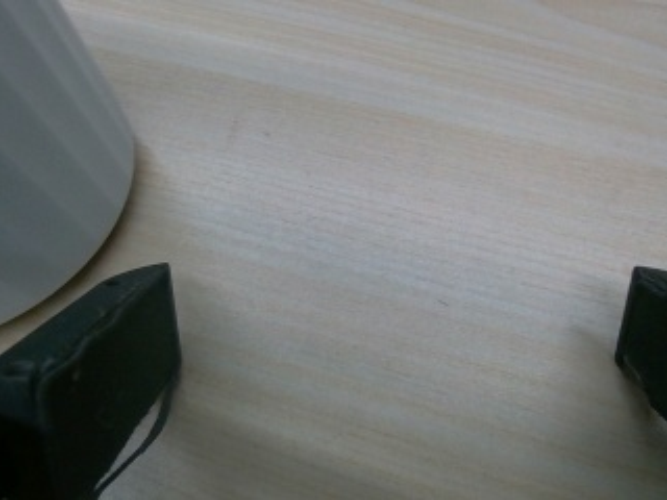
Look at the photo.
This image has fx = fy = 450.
**How far away from the viewer does the spot at pixel (526,130) sit in cm?**
12.5

**I want the one farther from the camera, the spot at pixel (53,26) or the spot at pixel (238,84).**
spot at pixel (238,84)

**the depth at the spot at pixel (605,63) in cm?**
13.4

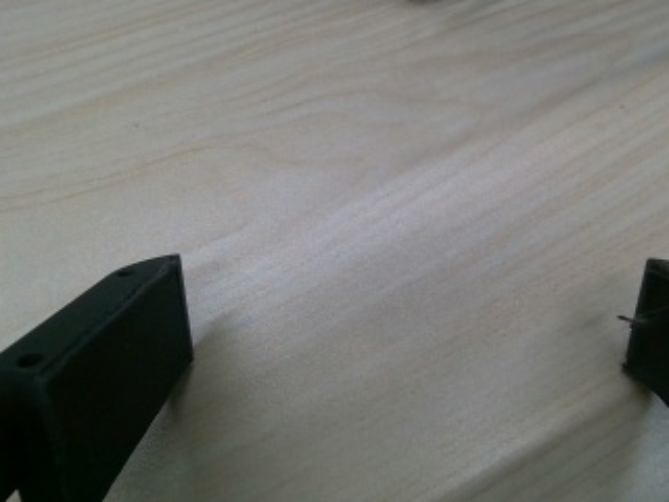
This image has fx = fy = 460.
**How far away from the viewer does the spot at pixel (398,70) sit in cm?**
13.7

**I want the one farther from the camera, the spot at pixel (3,362) or the spot at pixel (659,249).**
spot at pixel (659,249)

**the depth at the spot at pixel (394,103) in cm?**
13.1

